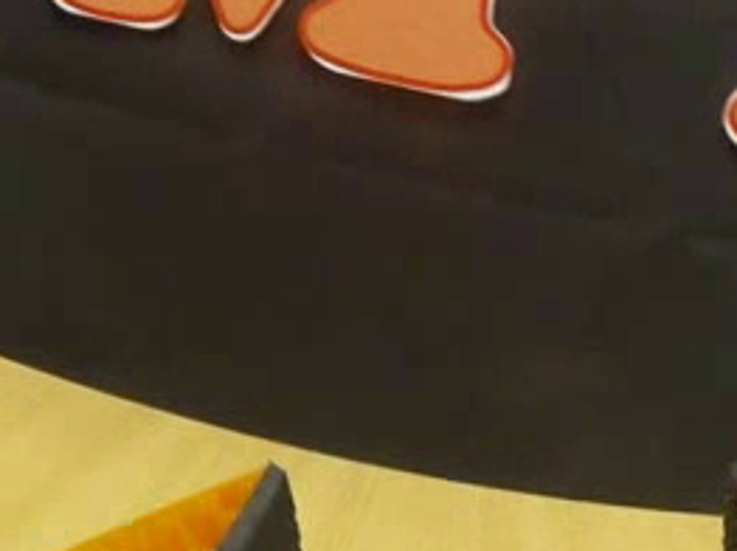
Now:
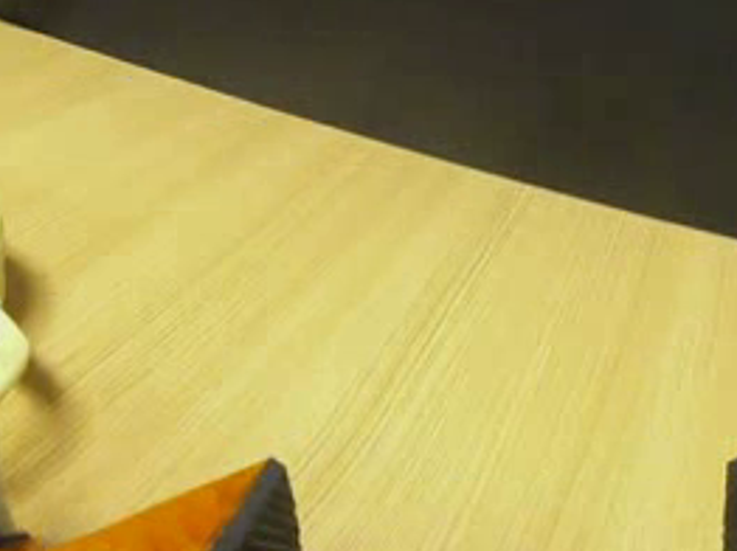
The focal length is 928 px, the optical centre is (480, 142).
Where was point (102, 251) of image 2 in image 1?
[5, 529]
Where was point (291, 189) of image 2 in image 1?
[160, 487]
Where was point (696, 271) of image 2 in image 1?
[530, 544]
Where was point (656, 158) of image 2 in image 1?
[486, 450]
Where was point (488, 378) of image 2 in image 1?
out of view
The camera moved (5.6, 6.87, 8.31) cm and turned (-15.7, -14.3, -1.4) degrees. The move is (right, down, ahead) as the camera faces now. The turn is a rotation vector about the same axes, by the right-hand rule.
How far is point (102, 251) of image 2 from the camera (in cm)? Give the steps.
Match in image 1: (5, 529)
Lens distortion: too large to triangulate
Depth by eye ≈ 54.1 cm
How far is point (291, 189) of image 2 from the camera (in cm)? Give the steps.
Match in image 1: (160, 487)
Lens distortion: too large to triangulate
Depth by eye ≈ 64.8 cm
